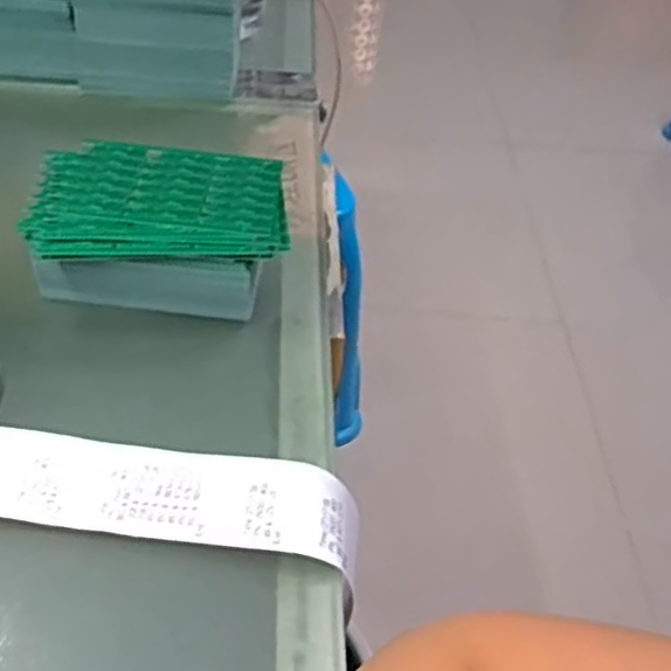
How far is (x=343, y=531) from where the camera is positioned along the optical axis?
1.293 ft

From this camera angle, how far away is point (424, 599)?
1.28 m

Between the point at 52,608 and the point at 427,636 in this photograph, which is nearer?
the point at 427,636

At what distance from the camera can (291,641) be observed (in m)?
0.35

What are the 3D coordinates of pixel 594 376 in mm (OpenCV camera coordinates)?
(601, 106, 1970)

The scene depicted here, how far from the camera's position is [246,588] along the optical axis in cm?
36.3

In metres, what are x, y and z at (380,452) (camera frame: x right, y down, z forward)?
(0.075, 0.202, 1.387)

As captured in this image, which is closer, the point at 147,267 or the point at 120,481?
the point at 120,481

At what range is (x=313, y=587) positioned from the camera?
36.8 cm

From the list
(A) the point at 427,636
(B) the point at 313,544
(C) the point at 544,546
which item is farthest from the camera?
(C) the point at 544,546

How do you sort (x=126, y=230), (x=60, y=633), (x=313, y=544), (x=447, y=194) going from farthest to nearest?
(x=447, y=194) → (x=126, y=230) → (x=313, y=544) → (x=60, y=633)

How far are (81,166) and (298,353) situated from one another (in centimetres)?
17.8

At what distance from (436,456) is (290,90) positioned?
78.0cm

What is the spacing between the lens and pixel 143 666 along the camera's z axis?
329mm

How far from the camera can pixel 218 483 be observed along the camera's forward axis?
1.307 feet

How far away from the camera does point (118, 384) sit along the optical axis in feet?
1.51

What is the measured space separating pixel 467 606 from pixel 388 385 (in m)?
0.39

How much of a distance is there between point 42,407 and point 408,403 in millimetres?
1013

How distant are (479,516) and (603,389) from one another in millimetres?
786

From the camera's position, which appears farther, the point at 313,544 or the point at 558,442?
the point at 558,442

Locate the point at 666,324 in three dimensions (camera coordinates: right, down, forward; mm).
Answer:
(711, -14, 1845)

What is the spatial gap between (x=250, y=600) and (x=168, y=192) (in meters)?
0.26

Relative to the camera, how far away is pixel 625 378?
1955 millimetres
